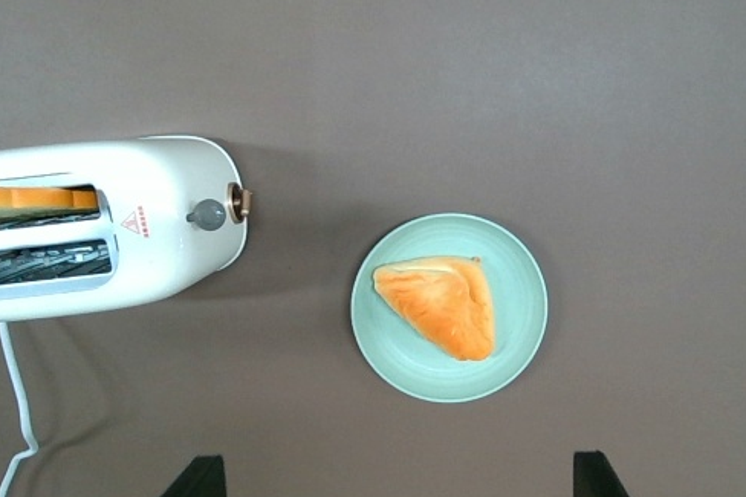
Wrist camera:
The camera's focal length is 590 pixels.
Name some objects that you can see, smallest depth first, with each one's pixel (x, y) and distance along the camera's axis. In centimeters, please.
bread slice: [448, 300], 57.6 cm
light green plate: [404, 360], 62.3 cm

